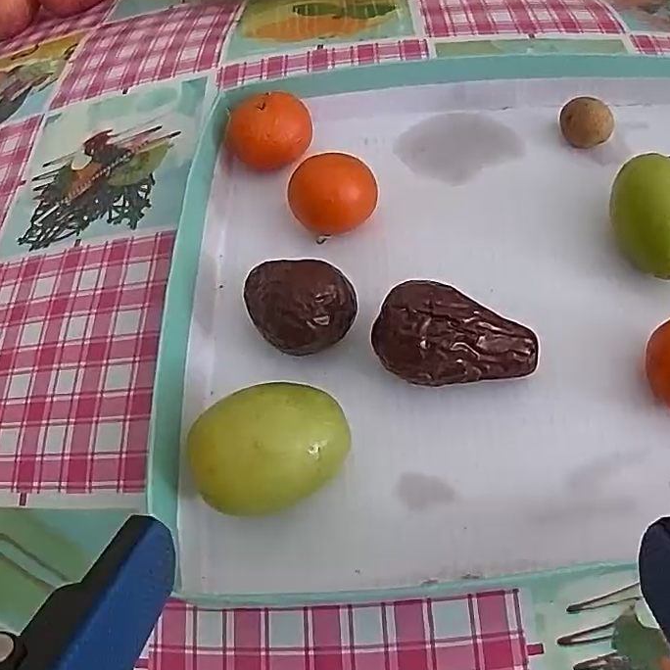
The longest measurement of the dark brown fruit near x=435, y=334 is around 50 millimeters.
The span of the dark brown fruit near x=435, y=334 from edge to edge is 30 millimeters.
The camera is separated from the dark brown fruit near x=435, y=334 by 189 millimeters.
The breadth of the green fruit near x=261, y=450 is about 49 millimeters.
In camera coordinates, the green fruit near x=261, y=450 has a depth of 166 millimeters.
